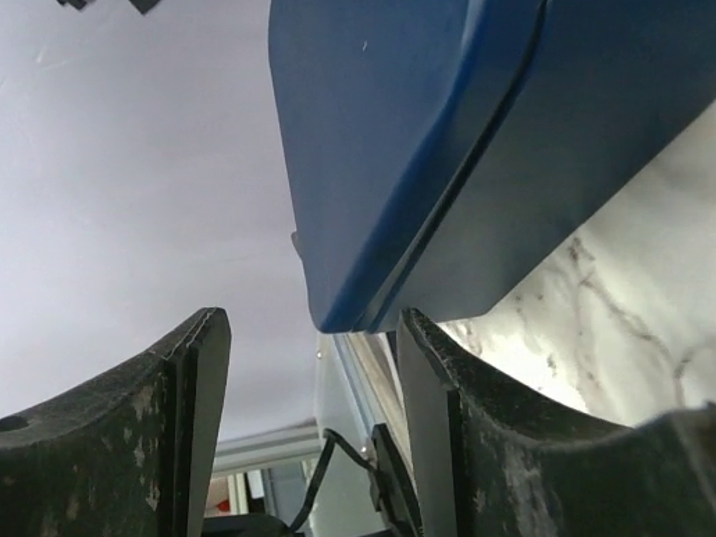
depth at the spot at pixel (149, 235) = 0.481 metres
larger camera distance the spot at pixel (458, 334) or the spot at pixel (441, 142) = the spot at pixel (458, 334)
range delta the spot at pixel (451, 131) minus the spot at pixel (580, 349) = -0.071 metres
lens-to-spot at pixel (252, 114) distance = 0.431 metres
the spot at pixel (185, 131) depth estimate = 0.425 metres
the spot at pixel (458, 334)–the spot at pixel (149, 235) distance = 0.320 metres
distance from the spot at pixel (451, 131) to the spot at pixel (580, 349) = 0.105 metres
